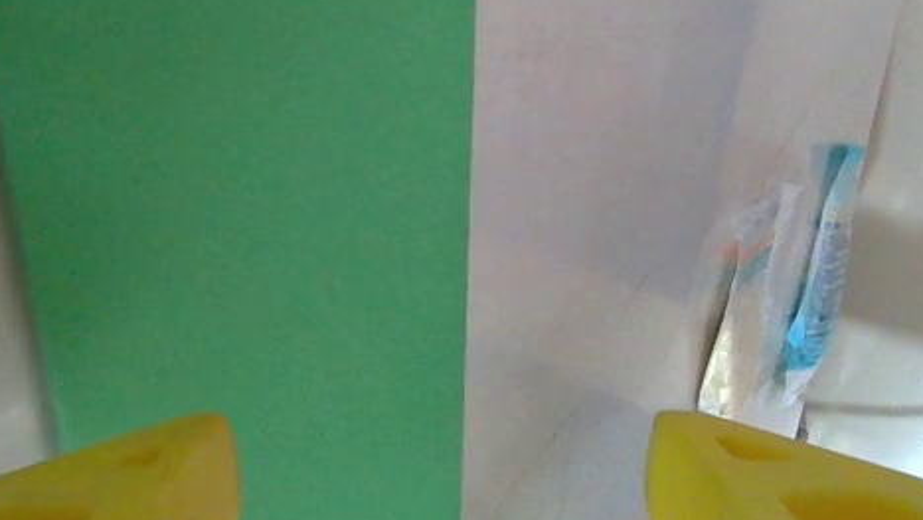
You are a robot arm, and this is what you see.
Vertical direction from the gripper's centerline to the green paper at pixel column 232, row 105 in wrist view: up
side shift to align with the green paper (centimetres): 3 left
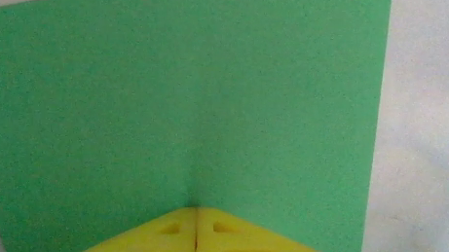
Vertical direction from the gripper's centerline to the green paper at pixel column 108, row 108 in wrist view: up
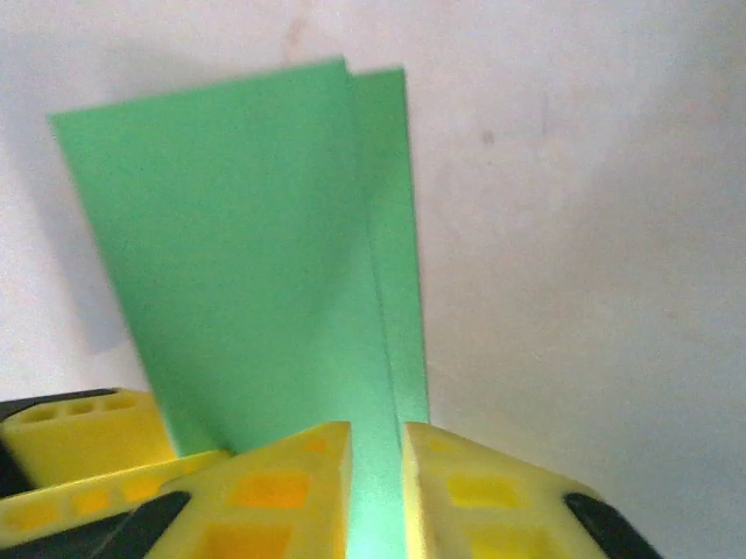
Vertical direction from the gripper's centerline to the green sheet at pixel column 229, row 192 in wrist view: up
